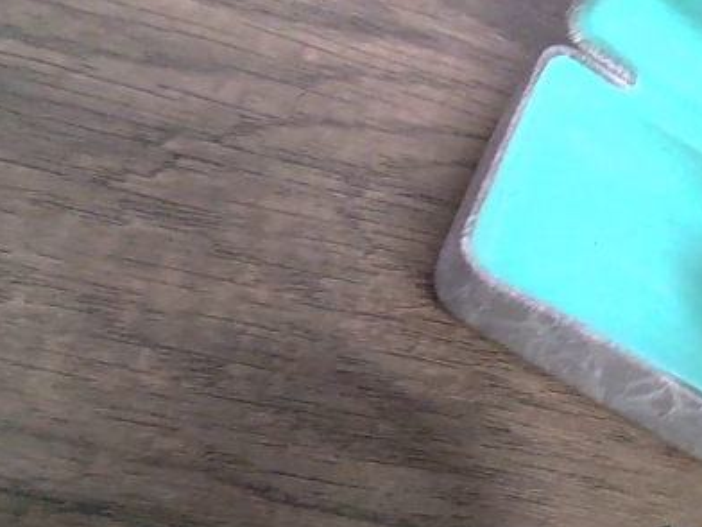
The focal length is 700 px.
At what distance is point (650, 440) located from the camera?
0.14 meters

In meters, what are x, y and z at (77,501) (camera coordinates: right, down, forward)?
(-0.039, 0.034, 0.101)

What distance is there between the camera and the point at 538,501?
0.400 feet

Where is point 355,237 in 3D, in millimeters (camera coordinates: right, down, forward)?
(1, -5, 134)

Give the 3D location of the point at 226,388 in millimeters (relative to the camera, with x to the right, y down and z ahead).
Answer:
(-20, 20, 114)

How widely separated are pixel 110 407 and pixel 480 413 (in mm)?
63

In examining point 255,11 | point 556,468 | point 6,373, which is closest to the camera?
point 6,373

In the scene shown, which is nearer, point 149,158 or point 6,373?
point 6,373

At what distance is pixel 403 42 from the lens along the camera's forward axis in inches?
6.30

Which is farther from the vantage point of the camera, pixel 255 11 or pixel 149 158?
pixel 255 11

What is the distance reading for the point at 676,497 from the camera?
0.13 metres

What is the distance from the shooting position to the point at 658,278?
147 millimetres

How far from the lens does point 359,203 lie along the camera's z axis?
0.452 feet

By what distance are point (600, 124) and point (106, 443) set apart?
0.12 meters

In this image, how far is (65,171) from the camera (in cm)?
12.2

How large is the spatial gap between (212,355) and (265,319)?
0.01 meters

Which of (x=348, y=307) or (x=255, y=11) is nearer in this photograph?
(x=348, y=307)

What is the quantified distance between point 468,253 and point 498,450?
0.04m

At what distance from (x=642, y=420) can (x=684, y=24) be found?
83 millimetres

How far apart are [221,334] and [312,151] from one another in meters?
0.04

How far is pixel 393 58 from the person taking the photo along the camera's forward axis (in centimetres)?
15.7

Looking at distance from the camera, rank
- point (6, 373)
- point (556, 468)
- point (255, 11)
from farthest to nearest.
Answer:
1. point (255, 11)
2. point (556, 468)
3. point (6, 373)

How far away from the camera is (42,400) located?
105 millimetres
